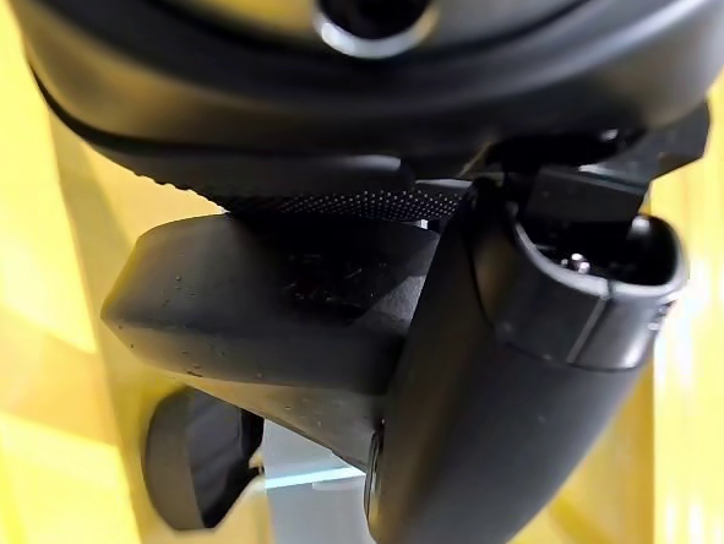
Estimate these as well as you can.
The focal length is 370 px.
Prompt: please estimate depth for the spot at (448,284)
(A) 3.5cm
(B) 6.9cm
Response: (B) 6.9cm

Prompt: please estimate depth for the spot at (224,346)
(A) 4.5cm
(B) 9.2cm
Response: (B) 9.2cm

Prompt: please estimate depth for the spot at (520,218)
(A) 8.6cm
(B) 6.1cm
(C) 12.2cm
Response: (B) 6.1cm

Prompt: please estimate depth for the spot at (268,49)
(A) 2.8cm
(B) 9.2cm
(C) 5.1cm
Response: (C) 5.1cm

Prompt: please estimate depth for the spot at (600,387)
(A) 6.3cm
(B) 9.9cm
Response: (A) 6.3cm

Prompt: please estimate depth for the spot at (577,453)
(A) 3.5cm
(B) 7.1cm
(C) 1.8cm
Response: (B) 7.1cm

